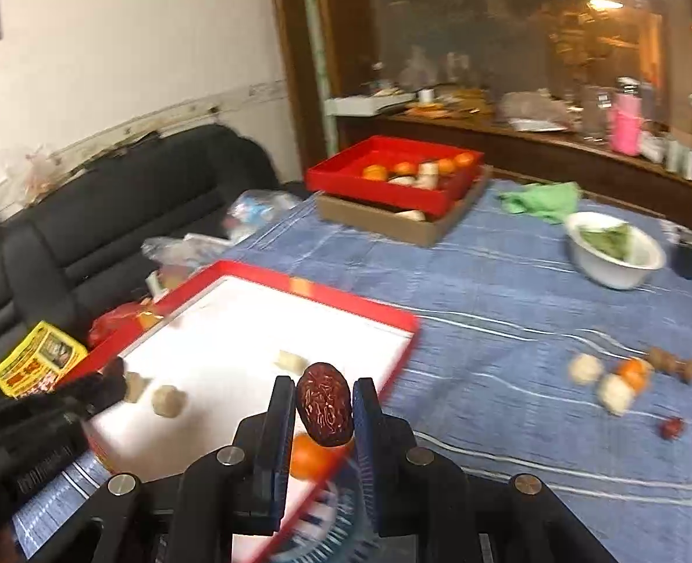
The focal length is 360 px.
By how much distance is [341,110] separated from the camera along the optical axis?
3.673ft

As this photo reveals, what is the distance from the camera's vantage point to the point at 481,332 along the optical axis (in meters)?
0.333

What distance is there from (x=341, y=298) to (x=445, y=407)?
15.6 centimetres

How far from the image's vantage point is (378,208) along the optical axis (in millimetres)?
536

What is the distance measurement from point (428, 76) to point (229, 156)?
0.766m

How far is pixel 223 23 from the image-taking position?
122.4 cm

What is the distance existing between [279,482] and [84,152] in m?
1.434

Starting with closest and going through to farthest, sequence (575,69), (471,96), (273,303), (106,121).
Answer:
(273,303) < (575,69) < (471,96) < (106,121)

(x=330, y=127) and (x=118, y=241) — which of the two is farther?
(x=330, y=127)

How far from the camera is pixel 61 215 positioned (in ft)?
2.808

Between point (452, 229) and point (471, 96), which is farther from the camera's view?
point (471, 96)

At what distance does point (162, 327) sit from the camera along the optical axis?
365 millimetres

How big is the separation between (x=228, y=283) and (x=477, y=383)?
0.313m

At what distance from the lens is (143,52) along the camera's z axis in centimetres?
103.7

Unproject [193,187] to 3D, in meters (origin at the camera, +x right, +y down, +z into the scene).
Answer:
(-0.532, -0.339, 1.156)

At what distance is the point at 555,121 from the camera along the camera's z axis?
830mm

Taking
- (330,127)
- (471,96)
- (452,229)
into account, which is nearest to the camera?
(452,229)

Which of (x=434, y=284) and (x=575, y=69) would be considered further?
(x=575, y=69)

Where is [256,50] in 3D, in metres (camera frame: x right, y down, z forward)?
(-0.393, -1.089, 1.385)

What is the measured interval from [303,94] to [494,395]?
1426 millimetres

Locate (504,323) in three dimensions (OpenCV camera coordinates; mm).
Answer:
(162, 40, 337)

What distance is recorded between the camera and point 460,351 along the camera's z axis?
31.6 cm

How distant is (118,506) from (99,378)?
6.35 inches
